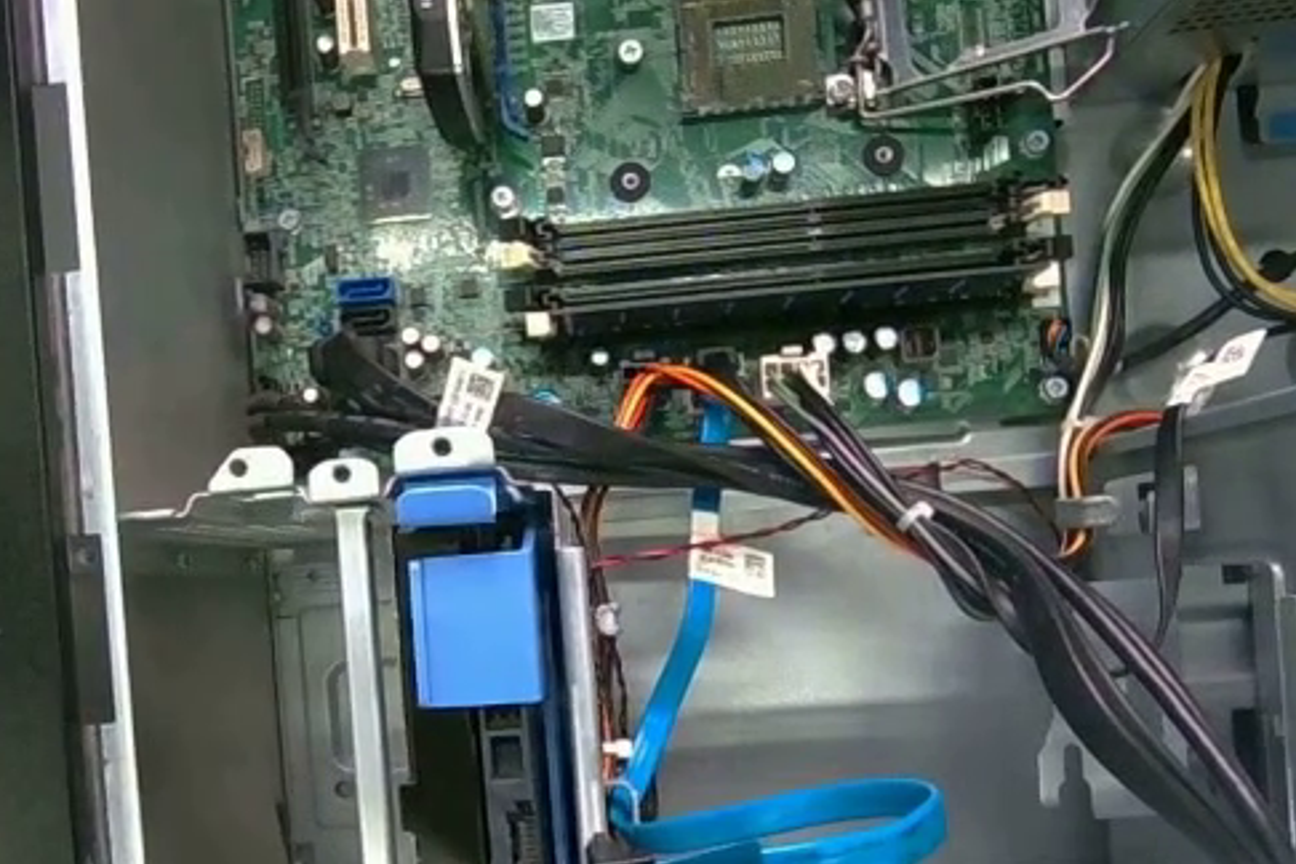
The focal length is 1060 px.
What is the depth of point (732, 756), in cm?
33.8
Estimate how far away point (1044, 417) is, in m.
0.32
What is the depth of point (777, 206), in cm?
31.0
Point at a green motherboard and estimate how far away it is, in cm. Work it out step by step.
Pixel: (662, 68)
Opposite edges: (241, 181), (1046, 181)
Span in pixels = 1046 - 241 = 805 px
True span ≈ 24.1 cm
Distance from the camera = focal length * true span / span in pixels = 1060 * 24.1 / 805 = 31.7 cm
